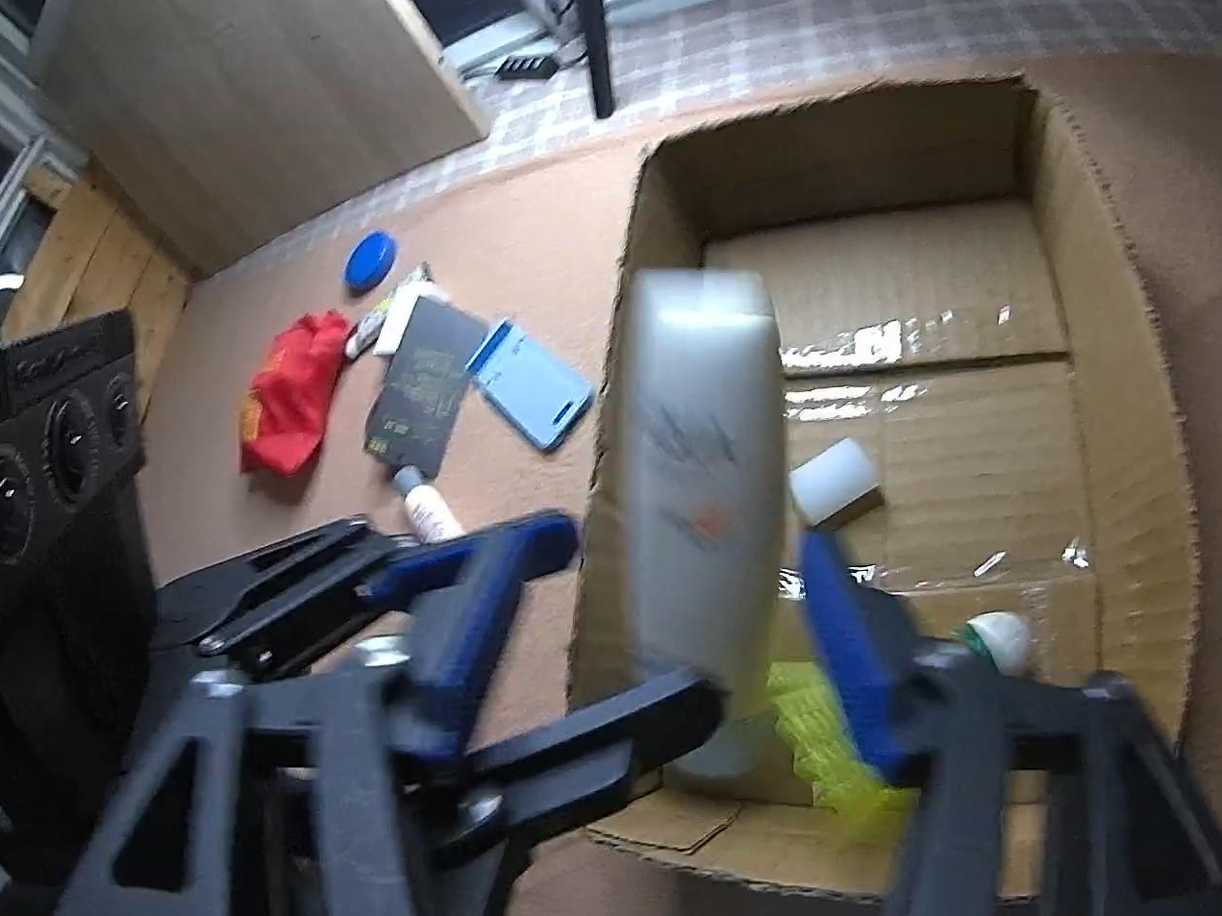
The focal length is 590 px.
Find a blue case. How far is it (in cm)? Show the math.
Position in the image: (529, 396)
Edge pixels: (502, 417), (553, 353)
Apparent size = √((553 − 502)² + (417 − 353)²) = 82 px
True size ≈ 4.1 cm
Depth = focal length × true size ÷ apparent size = 590 × 4.1 ÷ 82 = 29.5 cm
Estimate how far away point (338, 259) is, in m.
0.45
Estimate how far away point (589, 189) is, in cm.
33.7
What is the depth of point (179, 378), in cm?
57.2
